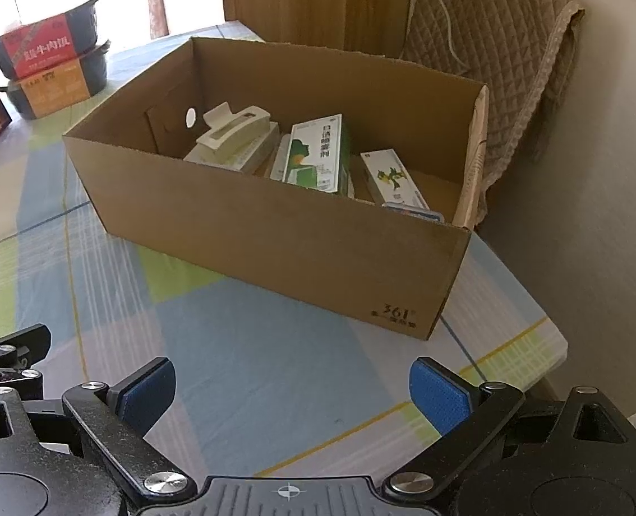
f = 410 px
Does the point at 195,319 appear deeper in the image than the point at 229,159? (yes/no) no
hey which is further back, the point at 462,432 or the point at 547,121 point at 547,121
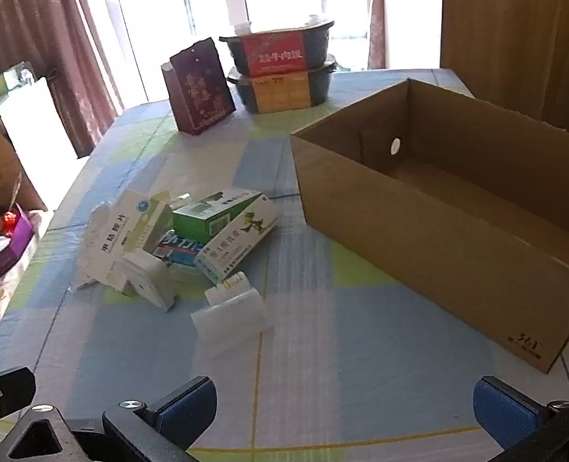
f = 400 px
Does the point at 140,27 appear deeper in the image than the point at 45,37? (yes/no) yes
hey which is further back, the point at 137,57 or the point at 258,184 point at 137,57
